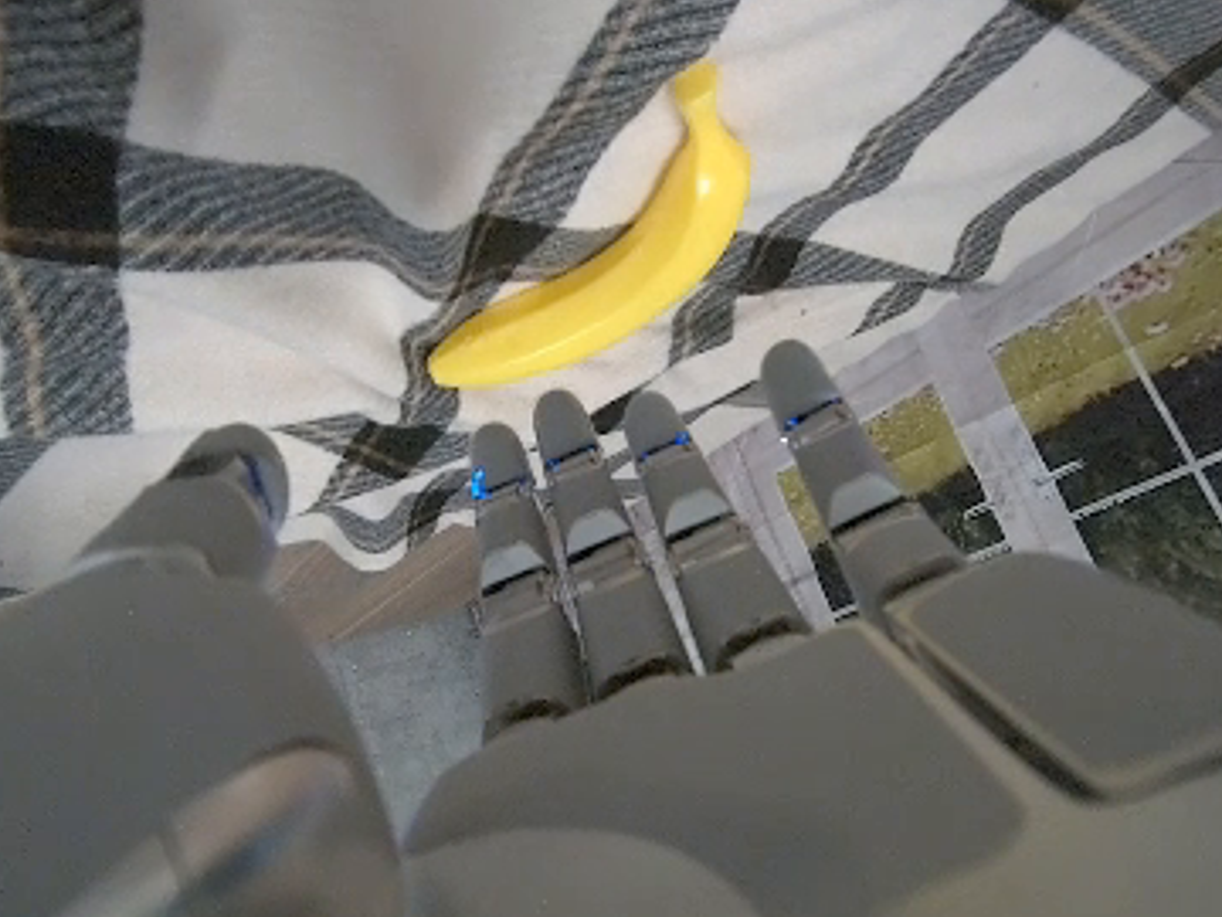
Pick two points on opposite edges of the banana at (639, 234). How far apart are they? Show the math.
Actual size ≈ 13.4 cm
Opposite edges: (508, 383), (731, 131)
Apparent size = sqrt((731 - 508)^2 + (383 - 131)^2) = 337 px
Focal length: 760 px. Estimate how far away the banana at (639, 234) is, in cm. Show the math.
Depth = focal length * actual size / apparent size = 760 * 13.4 / 337 = 30.2 cm
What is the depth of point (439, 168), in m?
0.25
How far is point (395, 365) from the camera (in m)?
0.33
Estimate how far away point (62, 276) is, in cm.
22.1
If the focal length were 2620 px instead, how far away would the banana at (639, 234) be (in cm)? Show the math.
Depth = focal length * actual size / apparent size = 2620 * 13.4 / 337 = 104.2 cm
